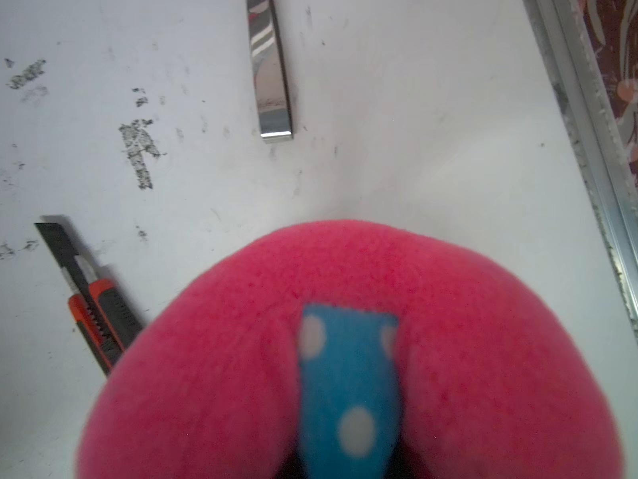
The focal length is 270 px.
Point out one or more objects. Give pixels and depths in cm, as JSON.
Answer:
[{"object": "blue spotted ribbon", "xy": [347, 385], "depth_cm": 5.6}]

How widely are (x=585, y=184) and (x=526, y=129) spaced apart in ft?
0.19

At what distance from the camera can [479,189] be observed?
7.16 inches

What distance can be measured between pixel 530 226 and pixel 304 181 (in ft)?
0.54

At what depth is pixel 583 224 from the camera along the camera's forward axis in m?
0.18

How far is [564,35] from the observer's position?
20.7 centimetres

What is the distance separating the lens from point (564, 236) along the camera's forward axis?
17.8 centimetres

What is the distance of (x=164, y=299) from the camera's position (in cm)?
21.3

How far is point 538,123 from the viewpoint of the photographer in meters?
0.17

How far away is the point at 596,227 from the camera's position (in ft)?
0.58

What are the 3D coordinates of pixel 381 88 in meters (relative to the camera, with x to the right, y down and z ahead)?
(0.044, -0.098, 0.182)

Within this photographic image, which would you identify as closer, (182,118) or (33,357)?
(182,118)

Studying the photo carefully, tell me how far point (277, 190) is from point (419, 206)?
0.338 feet

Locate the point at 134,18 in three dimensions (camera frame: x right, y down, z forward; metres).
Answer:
(-0.127, -0.144, 0.196)

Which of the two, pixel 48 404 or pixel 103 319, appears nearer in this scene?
pixel 103 319

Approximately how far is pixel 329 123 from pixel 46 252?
0.23 meters

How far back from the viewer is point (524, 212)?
180 millimetres
